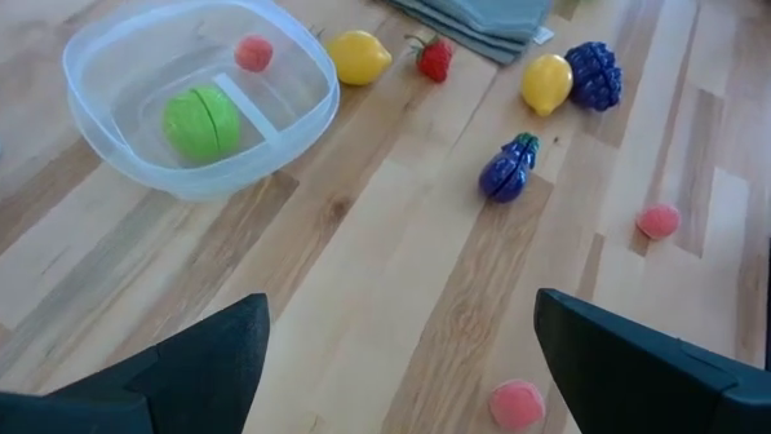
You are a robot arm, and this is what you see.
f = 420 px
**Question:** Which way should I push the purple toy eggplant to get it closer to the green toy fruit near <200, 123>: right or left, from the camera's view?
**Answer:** left

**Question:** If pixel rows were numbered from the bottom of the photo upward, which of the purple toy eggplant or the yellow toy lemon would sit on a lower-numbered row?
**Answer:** the purple toy eggplant

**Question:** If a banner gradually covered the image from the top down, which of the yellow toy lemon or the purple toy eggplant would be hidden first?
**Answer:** the yellow toy lemon

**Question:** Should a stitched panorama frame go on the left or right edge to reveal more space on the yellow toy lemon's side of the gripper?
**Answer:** right

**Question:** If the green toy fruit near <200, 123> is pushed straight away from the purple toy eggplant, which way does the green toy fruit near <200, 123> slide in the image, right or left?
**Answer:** left

